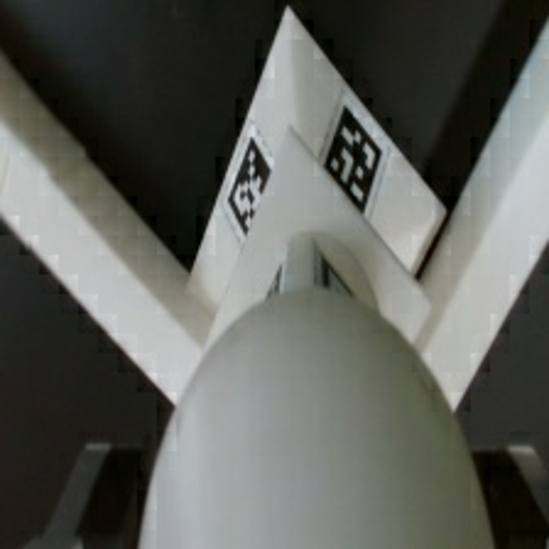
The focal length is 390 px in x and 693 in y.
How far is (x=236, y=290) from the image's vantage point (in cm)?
13.0

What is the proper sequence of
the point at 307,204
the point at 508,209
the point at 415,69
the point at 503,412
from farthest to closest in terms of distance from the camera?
the point at 503,412
the point at 415,69
the point at 508,209
the point at 307,204

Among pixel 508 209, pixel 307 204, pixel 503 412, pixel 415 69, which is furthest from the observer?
pixel 503 412

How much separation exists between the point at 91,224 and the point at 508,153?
6.66 inches

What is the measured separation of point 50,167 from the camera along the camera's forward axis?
0.539 ft

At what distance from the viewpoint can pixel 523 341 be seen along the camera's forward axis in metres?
0.191

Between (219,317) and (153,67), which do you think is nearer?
(219,317)

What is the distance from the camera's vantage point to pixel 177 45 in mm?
177

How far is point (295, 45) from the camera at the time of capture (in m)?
0.165

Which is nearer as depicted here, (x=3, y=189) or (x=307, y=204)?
(x=307, y=204)

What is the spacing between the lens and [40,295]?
20.5 centimetres

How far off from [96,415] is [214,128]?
114 millimetres

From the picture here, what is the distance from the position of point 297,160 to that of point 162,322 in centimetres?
8.1

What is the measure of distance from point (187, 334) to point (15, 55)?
11.2 centimetres

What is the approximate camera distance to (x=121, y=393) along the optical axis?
21.2 centimetres

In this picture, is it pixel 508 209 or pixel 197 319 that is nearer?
pixel 508 209

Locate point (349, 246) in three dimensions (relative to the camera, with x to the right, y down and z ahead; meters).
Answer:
(0.023, -0.004, 0.124)

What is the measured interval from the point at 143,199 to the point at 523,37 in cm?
17.7

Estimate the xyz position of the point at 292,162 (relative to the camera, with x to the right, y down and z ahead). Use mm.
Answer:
(5, -19, 121)

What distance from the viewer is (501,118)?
165 mm

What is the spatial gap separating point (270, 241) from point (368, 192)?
0.193 ft

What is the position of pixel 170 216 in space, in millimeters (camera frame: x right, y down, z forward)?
(-54, -15, 192)

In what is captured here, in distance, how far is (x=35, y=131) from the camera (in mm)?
170
